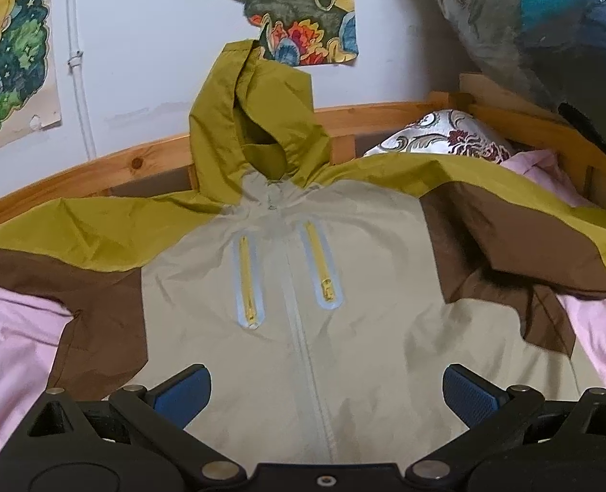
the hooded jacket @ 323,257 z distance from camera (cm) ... 46.3
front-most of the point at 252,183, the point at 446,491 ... point at 446,491
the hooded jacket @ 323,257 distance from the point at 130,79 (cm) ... 47.5
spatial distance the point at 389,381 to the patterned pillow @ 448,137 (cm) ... 41.5
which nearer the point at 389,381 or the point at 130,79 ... point at 389,381
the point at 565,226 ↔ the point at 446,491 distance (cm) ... 39.6
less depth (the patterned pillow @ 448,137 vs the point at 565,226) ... point at 565,226
